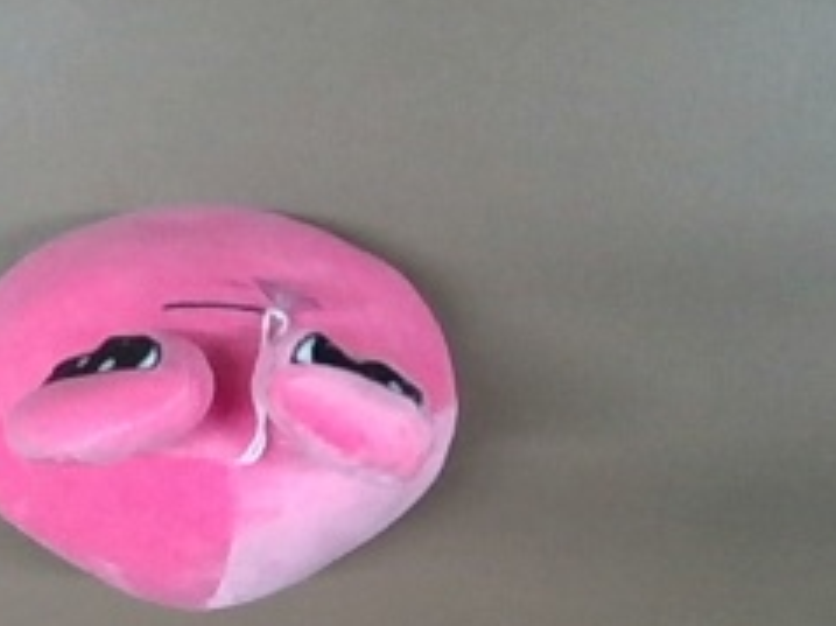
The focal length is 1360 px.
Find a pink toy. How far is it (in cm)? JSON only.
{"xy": [201, 393], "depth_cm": 40.9}
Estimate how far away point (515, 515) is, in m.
0.583
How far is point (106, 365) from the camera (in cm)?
41.6
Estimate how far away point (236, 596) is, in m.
0.493
